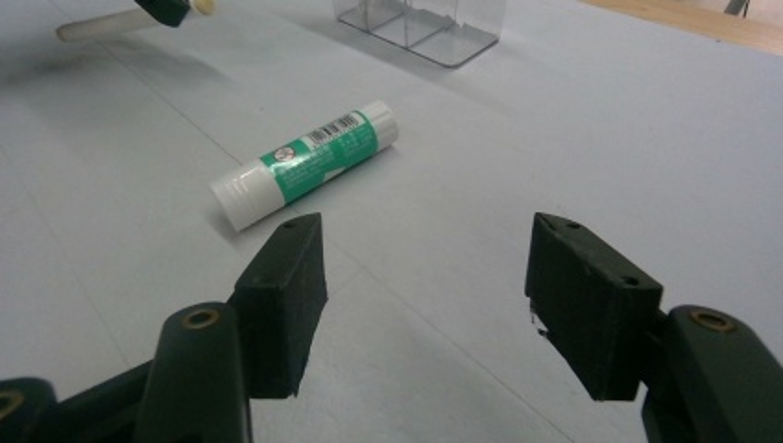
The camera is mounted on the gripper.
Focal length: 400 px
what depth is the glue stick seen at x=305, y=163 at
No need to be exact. 0.19 m
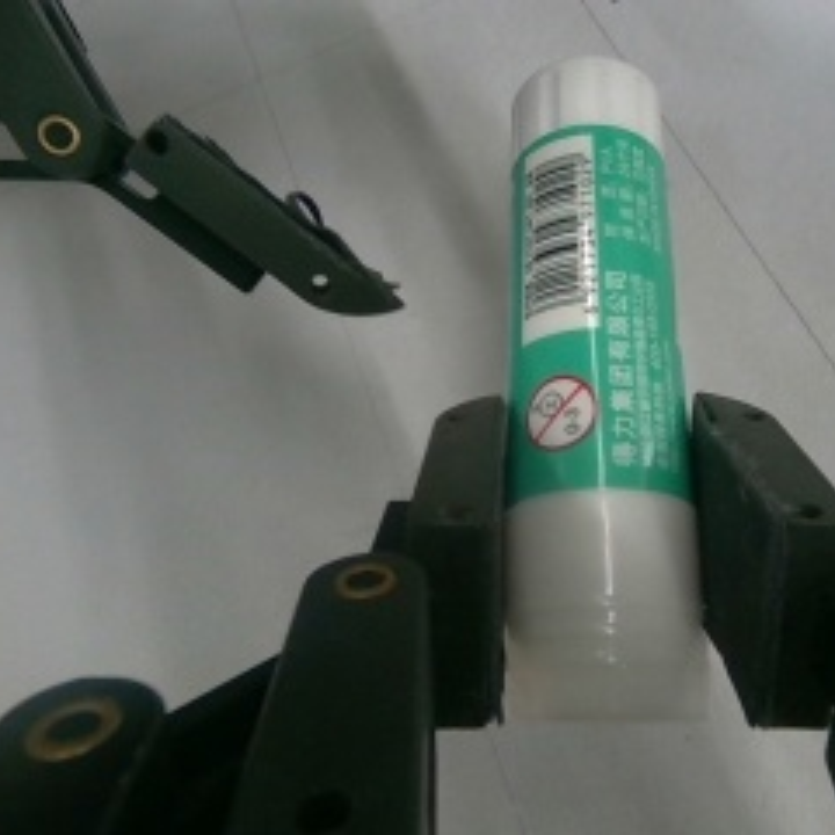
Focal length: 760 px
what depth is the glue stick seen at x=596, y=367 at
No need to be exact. 0.08 m
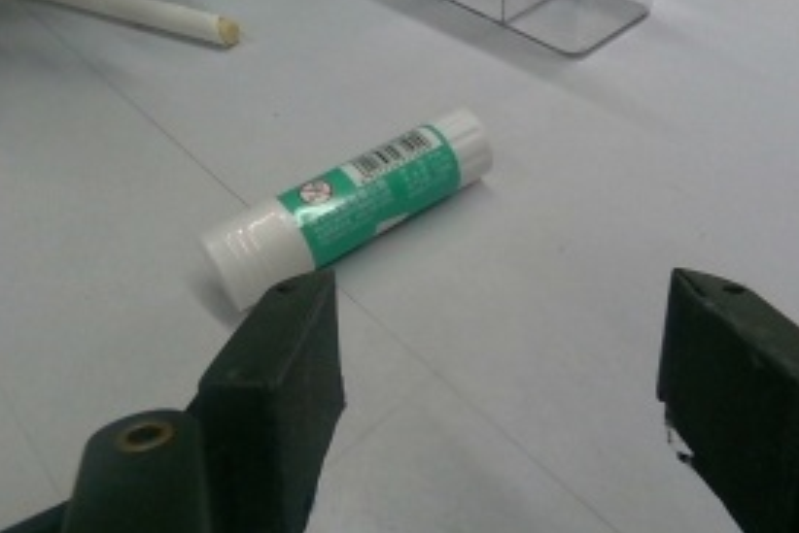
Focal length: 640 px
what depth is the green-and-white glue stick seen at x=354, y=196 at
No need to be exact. 0.19 m
